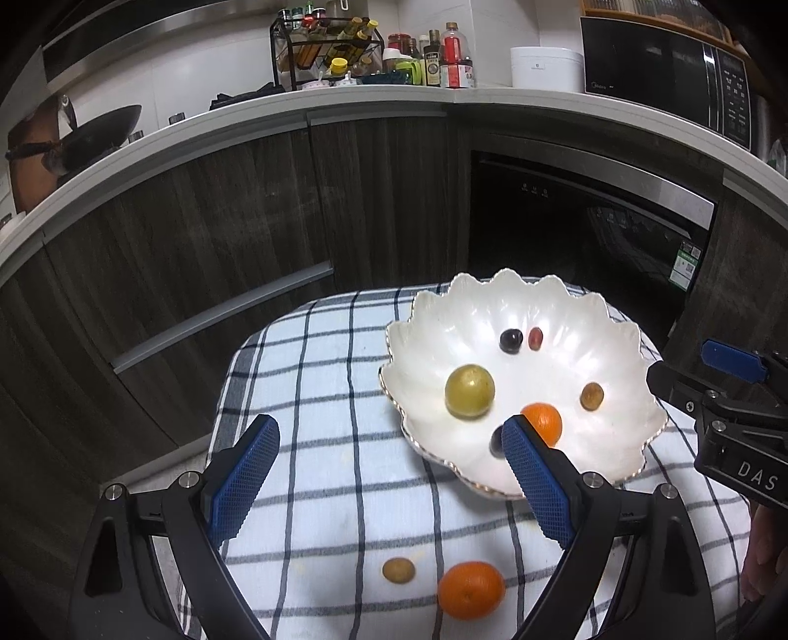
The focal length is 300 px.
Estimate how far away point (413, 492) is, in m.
0.232
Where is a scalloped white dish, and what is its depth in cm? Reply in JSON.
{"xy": [452, 330], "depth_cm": 34.7}
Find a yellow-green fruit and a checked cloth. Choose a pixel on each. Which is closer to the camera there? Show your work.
Yellow-green fruit: pixel (469, 385), depth ~ 26.1 cm
Checked cloth: pixel (348, 498), depth ~ 22.9 cm
Compare the depths: 22.9 < 26.1
Closer to the camera: checked cloth
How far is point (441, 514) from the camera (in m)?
0.214
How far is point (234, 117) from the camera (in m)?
0.372
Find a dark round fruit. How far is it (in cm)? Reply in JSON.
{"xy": [510, 343], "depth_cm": 33.1}
